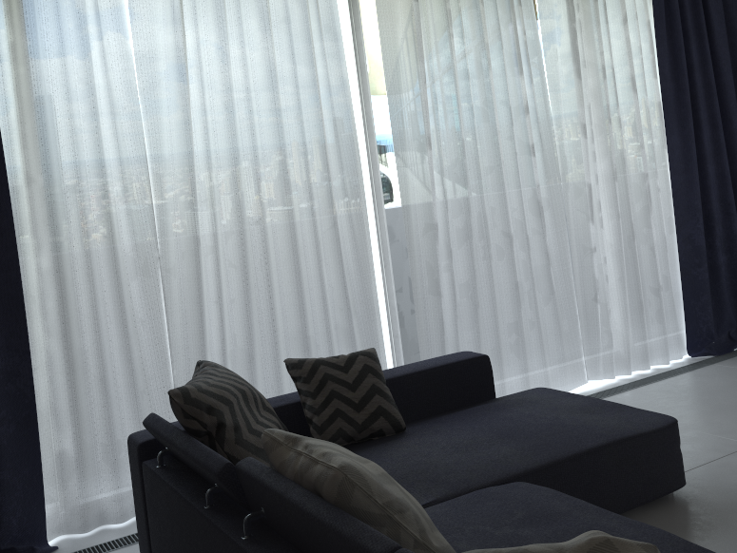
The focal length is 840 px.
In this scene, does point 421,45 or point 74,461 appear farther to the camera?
point 421,45

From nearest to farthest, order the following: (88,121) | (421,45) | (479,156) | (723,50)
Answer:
(88,121) → (421,45) → (479,156) → (723,50)

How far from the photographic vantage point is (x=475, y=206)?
4.64m

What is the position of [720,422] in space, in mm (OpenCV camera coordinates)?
(1685, 689, 4183)

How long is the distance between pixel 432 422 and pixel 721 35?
3607 millimetres

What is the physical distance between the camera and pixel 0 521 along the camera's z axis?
3.47 metres

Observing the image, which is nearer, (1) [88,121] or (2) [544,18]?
(1) [88,121]

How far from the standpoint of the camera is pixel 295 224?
4.11 metres

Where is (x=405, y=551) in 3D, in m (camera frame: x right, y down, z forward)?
(0.07, 0.53, 1.72)

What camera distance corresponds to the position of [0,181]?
341cm

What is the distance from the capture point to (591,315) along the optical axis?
5055 mm

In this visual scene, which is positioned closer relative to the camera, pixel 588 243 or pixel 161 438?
pixel 161 438

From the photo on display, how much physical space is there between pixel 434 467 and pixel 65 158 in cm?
204

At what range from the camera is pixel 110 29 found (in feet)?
12.0

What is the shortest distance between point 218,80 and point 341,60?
0.68m

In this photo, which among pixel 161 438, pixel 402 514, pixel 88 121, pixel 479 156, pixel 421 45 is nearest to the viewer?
pixel 402 514

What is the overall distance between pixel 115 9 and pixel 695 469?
319 cm

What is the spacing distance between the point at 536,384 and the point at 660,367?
974mm

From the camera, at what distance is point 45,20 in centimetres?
356

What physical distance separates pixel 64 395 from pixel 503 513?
200 centimetres

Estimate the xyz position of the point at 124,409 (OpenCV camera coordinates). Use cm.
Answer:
(-108, 58, 379)

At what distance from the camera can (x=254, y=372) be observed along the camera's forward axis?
4.04 m

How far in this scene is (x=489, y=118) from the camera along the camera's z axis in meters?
4.63
